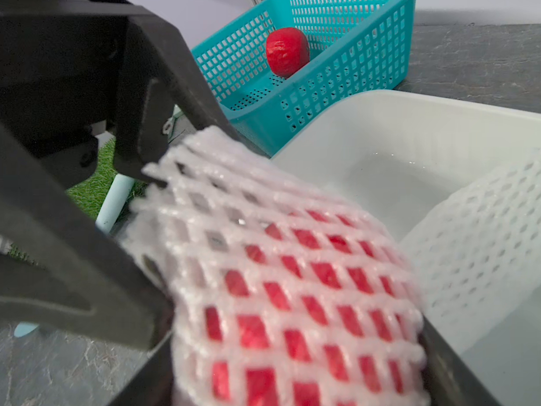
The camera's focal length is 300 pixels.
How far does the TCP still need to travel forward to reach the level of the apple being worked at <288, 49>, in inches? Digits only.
16.6
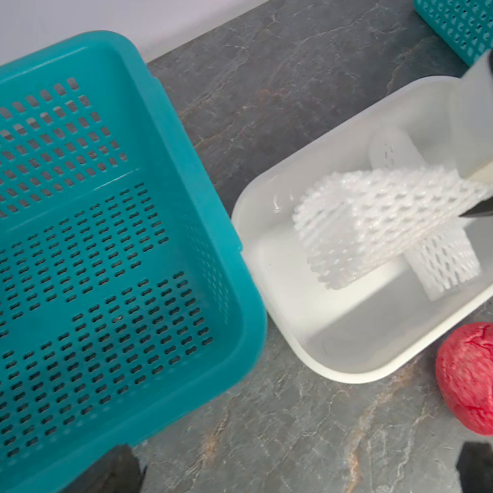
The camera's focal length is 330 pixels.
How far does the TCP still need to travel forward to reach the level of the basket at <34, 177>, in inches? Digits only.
9.1
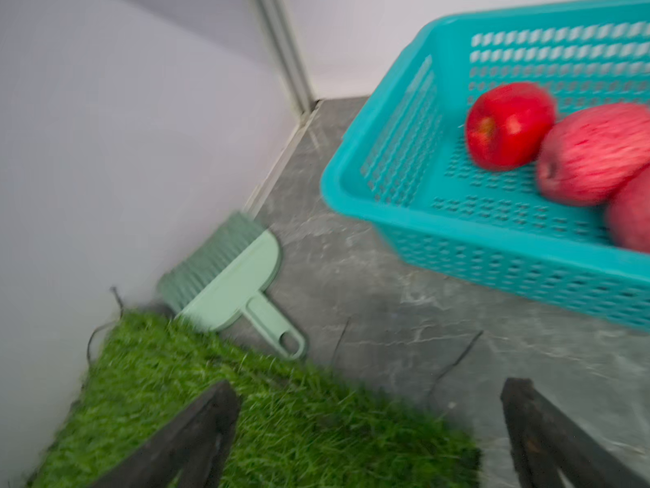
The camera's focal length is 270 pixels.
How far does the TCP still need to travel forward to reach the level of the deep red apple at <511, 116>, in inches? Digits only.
7.8
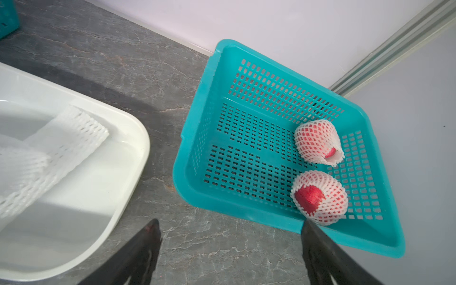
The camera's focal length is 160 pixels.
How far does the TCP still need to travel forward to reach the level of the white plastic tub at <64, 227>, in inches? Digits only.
2.5
